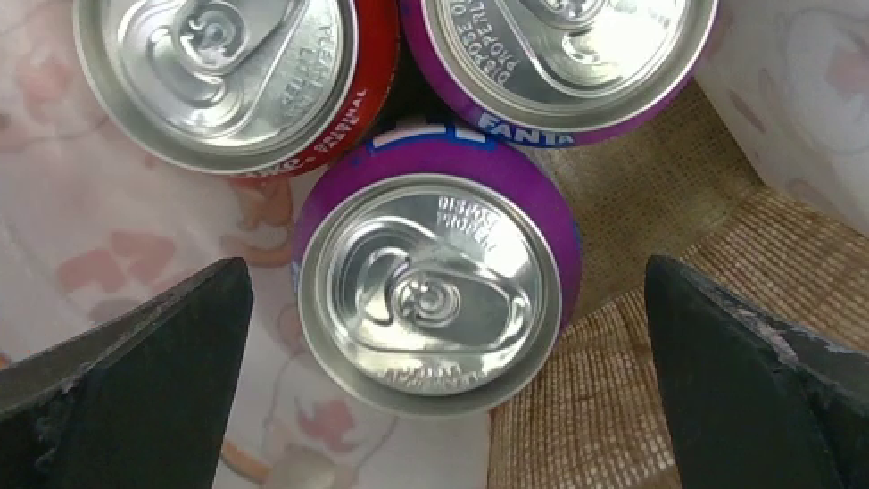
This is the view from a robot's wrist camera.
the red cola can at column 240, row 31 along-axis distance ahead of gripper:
2.4 centimeters
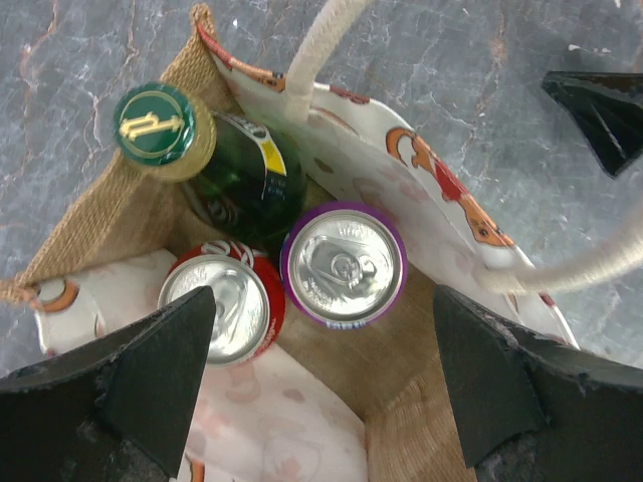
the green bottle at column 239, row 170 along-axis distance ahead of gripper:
4.9 centimeters
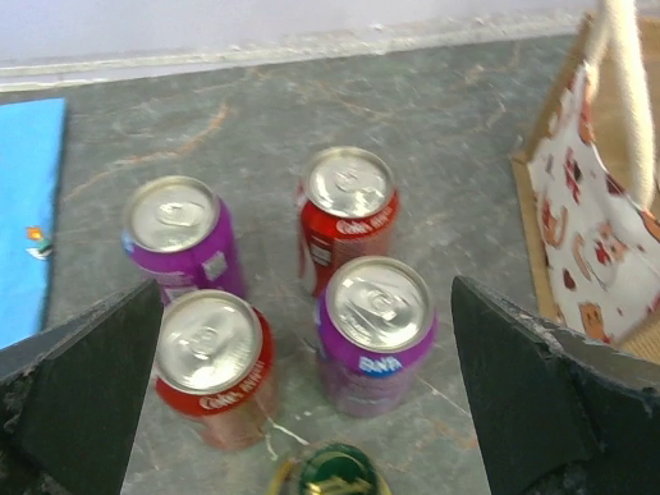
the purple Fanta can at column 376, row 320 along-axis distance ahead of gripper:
4.4 centimeters
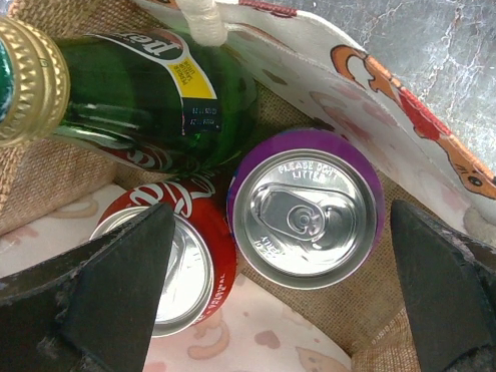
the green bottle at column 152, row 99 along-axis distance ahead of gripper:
1.5 centimeters
